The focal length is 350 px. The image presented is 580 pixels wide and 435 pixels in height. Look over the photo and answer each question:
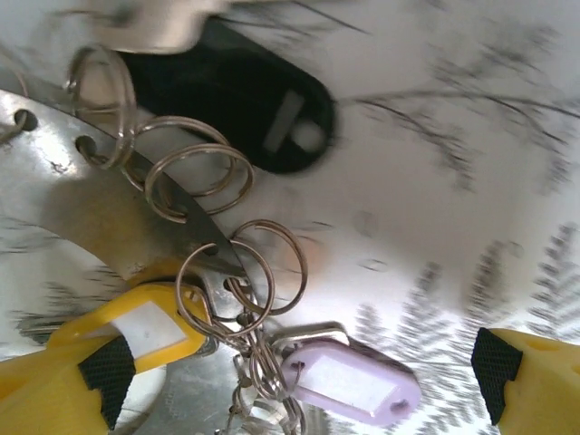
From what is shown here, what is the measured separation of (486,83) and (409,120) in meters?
0.018

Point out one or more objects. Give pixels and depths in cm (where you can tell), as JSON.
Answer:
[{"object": "keyring", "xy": [87, 213]}, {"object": "yellow-headed key", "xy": [136, 331], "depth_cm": 8.8}, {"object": "lilac-headed key", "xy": [350, 384], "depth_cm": 10.8}, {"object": "black-headed key", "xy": [263, 113], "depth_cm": 7.7}]

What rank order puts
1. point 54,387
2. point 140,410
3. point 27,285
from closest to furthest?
point 54,387 < point 27,285 < point 140,410

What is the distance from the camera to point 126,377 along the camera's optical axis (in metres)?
0.094

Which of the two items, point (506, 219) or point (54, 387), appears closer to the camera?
point (54, 387)

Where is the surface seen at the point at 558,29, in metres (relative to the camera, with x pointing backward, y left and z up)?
(-0.074, -0.056, 0.040)

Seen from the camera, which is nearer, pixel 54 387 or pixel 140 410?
pixel 54 387

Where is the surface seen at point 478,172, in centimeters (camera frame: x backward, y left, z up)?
(-8.5, -4.5, 1.1)

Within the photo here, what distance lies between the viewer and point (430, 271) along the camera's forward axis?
0.095 m

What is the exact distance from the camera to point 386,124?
0.079 m

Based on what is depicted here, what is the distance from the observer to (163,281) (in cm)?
8.8

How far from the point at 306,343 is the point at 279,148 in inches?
2.25

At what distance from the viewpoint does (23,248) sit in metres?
0.085

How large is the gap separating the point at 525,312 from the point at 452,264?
3.1 cm

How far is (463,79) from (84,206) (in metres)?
0.088

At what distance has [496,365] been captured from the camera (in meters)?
0.084

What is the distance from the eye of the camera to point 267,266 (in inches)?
3.52

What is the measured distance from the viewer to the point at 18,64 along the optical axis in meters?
0.070
